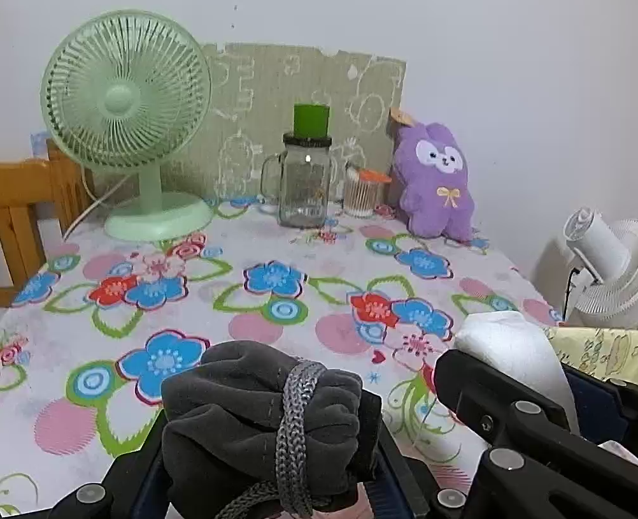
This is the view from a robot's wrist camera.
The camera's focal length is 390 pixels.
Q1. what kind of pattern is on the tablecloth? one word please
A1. floral

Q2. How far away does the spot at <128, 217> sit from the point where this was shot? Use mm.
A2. 547 millimetres

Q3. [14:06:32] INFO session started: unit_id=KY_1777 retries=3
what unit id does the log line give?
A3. the unit id is KY_1777.

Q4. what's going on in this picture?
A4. a gripper is over a table with a flowery cloth, with a dark grey pouch up close and a green fan, a glass jar and a purple plush toy further back.

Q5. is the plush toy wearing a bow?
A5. yes, a yellow one

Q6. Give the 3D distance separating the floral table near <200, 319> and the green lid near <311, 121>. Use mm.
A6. 327 millimetres

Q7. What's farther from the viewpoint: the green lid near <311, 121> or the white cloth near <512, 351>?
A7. the green lid

